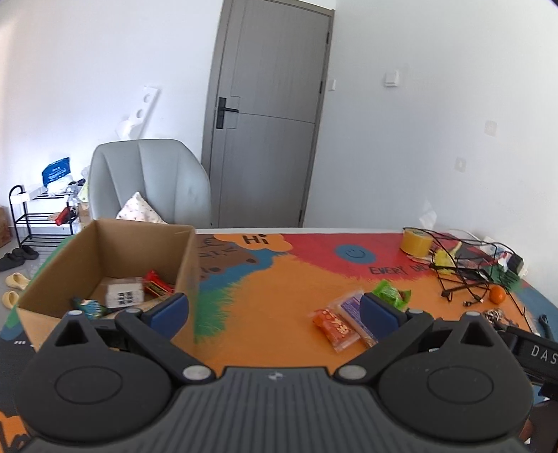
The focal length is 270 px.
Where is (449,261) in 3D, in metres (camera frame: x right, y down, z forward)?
(0.394, 0.078, 0.518)

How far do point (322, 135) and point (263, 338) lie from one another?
183.5 cm

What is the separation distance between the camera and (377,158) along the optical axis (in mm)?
1323

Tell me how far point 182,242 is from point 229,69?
5.626 feet

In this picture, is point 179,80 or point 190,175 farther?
point 179,80

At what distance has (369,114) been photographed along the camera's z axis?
1363 mm

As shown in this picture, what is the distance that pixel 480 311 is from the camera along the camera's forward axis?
38.9 centimetres

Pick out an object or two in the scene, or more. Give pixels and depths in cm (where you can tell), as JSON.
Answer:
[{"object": "colourful mat", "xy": [279, 265], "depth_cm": 47.8}, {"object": "grey armchair", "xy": [150, 179], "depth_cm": 86.9}, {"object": "yellow tape roll", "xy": [416, 242], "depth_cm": 58.1}, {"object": "shoe rack", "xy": [40, 215]}, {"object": "orange packet", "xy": [334, 327], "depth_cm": 30.8}, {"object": "white packet", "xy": [124, 291], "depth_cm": 27.8}]

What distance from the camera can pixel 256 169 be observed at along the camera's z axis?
1.970 meters

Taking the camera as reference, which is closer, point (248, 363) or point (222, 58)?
point (248, 363)

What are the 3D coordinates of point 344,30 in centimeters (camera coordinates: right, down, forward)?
(47.8, -142.0, 149.1)

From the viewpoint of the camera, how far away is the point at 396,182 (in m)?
1.182

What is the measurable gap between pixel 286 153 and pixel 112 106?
1.357 meters

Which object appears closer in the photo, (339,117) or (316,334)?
(316,334)

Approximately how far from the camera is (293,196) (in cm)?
215.7

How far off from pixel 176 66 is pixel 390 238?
1719 millimetres

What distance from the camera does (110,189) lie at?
0.727 m

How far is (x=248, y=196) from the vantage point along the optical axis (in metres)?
2.042
